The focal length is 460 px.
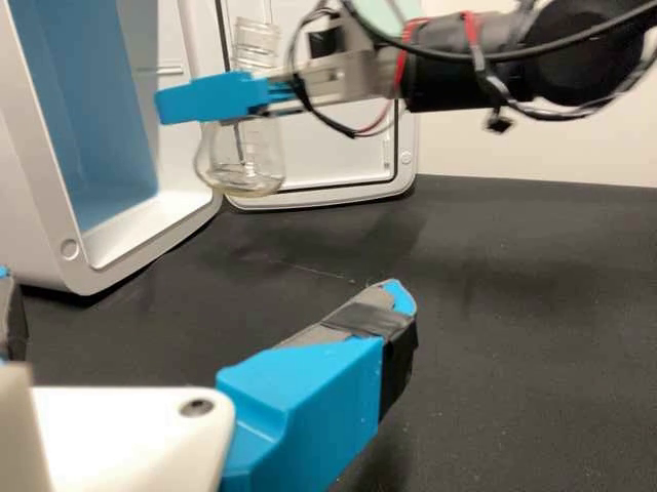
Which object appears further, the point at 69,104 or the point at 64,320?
the point at 69,104

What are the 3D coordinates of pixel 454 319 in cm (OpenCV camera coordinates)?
(10.3, 5.8, 36.9)

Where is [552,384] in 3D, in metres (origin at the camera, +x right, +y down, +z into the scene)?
(0.146, 0.089, 0.300)

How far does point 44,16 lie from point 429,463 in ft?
2.146

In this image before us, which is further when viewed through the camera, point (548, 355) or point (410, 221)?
point (410, 221)

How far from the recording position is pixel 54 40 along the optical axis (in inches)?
22.94

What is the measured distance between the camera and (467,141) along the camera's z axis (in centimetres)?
66.9

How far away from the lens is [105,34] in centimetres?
53.7

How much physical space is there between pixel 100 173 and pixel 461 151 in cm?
50.8

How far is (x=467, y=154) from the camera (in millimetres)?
676

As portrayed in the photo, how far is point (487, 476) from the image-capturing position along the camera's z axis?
0.242 m

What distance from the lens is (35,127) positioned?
0.331m

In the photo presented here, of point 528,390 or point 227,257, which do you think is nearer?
point 528,390

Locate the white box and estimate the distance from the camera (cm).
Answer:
[123,241], 47.0 cm

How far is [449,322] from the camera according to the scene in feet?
1.199

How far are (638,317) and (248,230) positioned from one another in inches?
15.65

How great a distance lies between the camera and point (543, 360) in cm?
32.0

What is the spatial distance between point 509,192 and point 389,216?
0.595 feet
